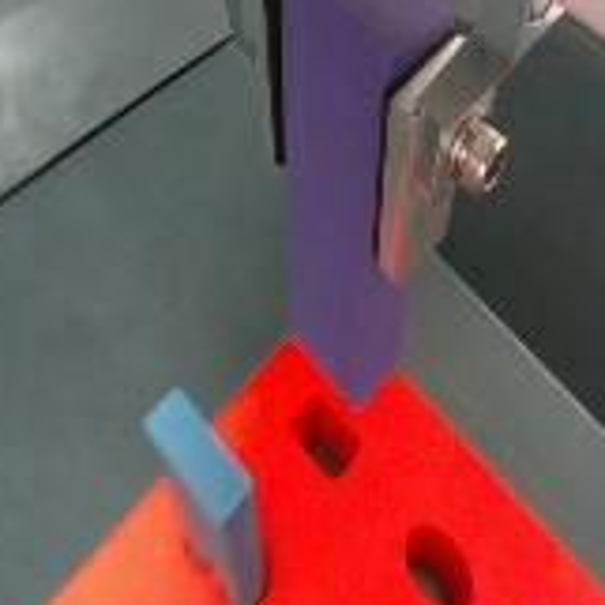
How much distance separates the camera from the point at 140,524? I need it in cm.
Answer: 28.8
Tell me how far into the scene the point at 5,490 sits, measured from the camera. I need it in cm.
Answer: 34.5
Checking: how far is the point at 497,272 from my camera right now? I need it in cm.
Answer: 38.6
Relative to the camera, is the point at 122,227 nearer than the point at 204,554? (yes/no)
Answer: no
If I'm looking through this camera, how far away is the point at 159,170? I need it in cm.
Answer: 45.1
Please tell me the depth of the point at 159,28 as seen from the camera. I need it in cm.
Answer: 48.3
